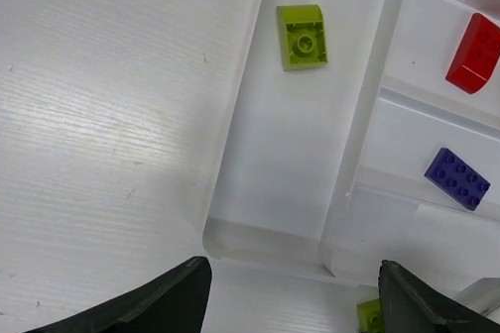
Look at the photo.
Input: Is the strip of image to the left of the purple brick @ [449, 172] narrower than the strip to its right?
Options: no | yes
Output: no
Input: In a left-right flipped copy of this picture, which side would the yellow-green lego @ [302, 32] be on relative to the purple brick @ [449, 172], left or right?
Options: left | right
Output: right
